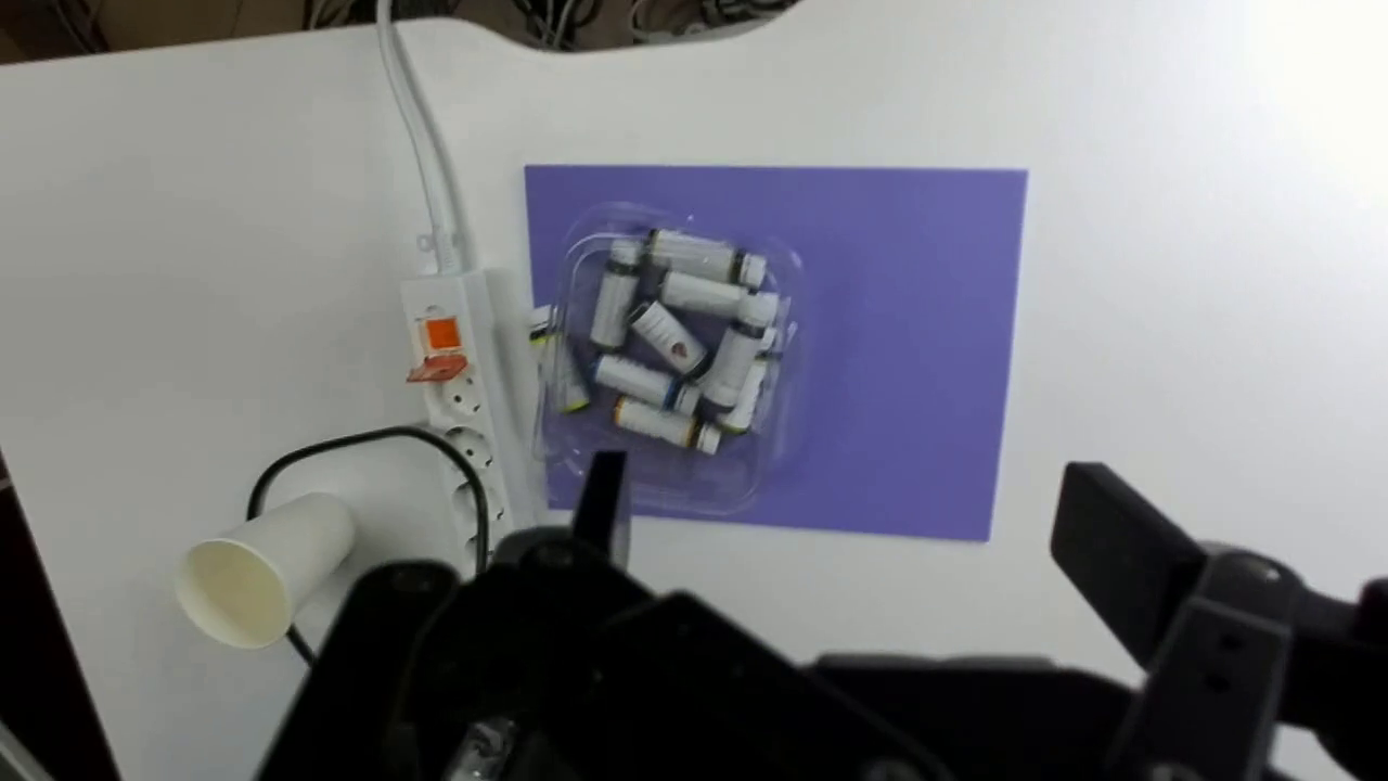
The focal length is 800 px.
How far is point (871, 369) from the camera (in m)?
0.545
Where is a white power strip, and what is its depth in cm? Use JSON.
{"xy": [470, 402], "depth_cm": 57.5}
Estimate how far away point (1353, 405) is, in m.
0.506
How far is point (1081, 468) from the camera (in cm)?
15.6
